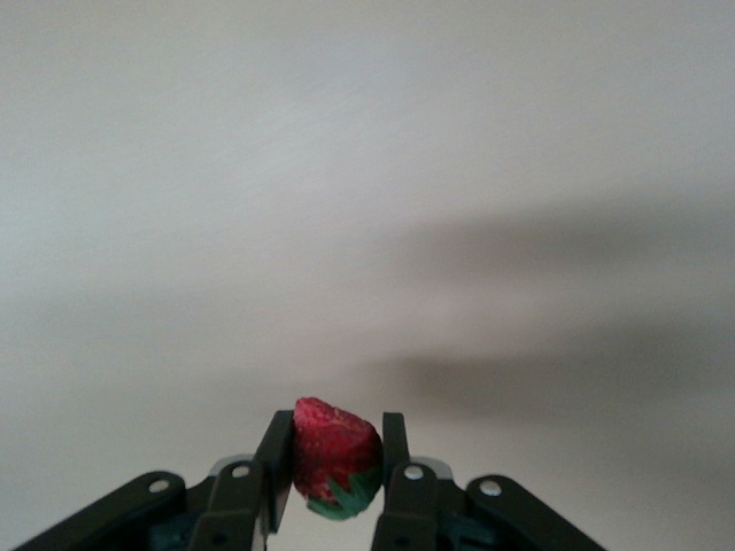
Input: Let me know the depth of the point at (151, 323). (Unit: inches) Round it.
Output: 10 in or so.
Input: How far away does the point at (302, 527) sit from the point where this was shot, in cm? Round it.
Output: That's 26 cm.
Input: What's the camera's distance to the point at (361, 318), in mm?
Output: It's about 225 mm away.
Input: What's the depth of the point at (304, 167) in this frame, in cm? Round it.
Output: About 21 cm from the camera.
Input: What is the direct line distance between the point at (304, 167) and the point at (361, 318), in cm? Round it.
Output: 8 cm or so.
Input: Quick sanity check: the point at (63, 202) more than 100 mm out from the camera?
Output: Yep.
